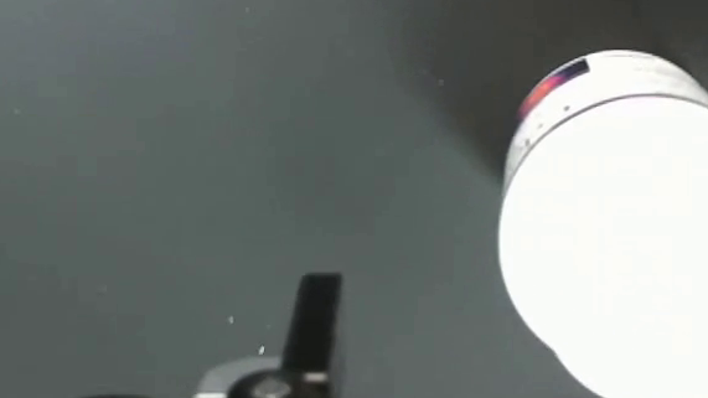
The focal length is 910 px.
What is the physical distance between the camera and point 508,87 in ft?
0.81

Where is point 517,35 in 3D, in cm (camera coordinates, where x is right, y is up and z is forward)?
(4.4, 4.4, 24.2)

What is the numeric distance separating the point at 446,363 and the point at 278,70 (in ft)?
0.33

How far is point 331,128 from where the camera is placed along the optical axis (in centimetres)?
25.7

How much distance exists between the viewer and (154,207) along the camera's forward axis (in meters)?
0.27

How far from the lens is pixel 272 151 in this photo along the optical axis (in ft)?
0.86

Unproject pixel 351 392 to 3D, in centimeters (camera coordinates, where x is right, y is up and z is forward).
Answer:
(-0.1, -6.0, 28.2)

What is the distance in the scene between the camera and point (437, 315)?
270 millimetres

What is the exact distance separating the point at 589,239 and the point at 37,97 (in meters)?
0.18

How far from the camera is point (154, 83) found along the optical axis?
0.859 ft

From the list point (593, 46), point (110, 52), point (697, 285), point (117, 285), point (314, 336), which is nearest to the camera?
point (314, 336)

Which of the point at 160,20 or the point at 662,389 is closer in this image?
the point at 662,389

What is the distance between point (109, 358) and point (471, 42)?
0.15 m

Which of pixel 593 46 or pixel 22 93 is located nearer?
pixel 593 46

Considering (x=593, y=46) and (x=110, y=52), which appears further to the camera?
(x=110, y=52)

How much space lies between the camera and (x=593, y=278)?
16.1 centimetres

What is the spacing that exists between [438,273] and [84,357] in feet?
0.38

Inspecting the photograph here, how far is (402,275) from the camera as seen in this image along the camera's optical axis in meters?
0.27

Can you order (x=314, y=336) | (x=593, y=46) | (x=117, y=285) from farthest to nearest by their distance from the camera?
(x=117, y=285) > (x=593, y=46) > (x=314, y=336)

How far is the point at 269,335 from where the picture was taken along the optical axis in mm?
280

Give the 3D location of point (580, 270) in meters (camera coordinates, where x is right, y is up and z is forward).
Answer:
(0.041, -0.013, 0.162)

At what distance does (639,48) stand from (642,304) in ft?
0.33

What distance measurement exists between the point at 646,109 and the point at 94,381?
208 millimetres
